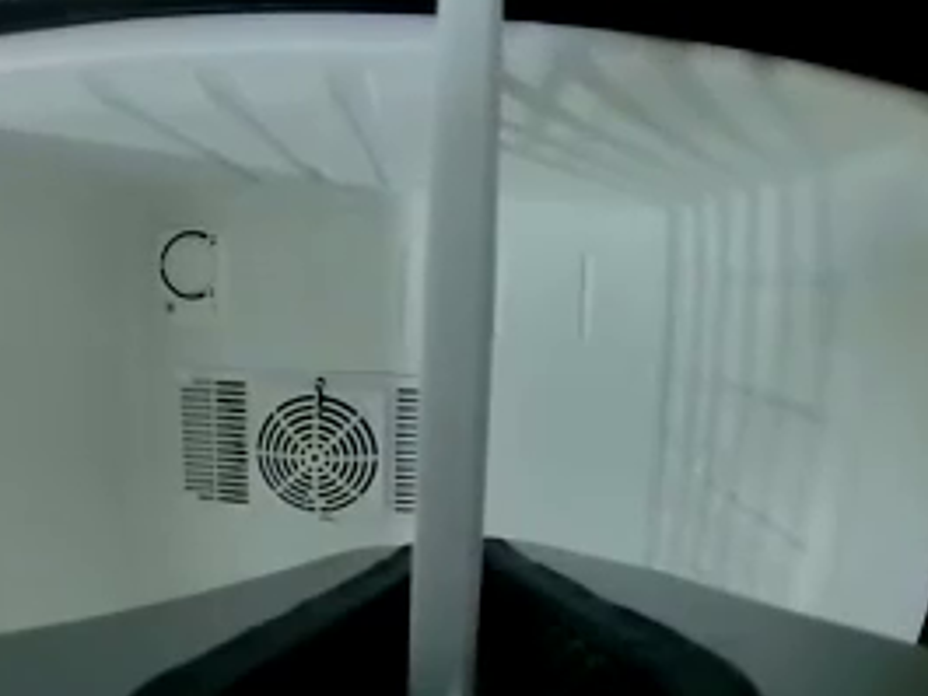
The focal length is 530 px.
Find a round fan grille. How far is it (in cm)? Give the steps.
Pixel: (313, 442)
Opposite edges: (273, 409), (359, 495)
Span in pixels = √((359 - 273)² + (495 - 409)²) = 122 px
Actual span ≈ 8.3 cm
Distance = focal length × actual span / span in pixels = 530 × 8.3 / 122 = 36.1 cm
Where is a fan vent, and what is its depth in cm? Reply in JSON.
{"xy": [215, 403], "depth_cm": 33.7}
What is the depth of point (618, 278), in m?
0.34
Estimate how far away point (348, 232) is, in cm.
33.7
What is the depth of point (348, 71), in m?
0.15
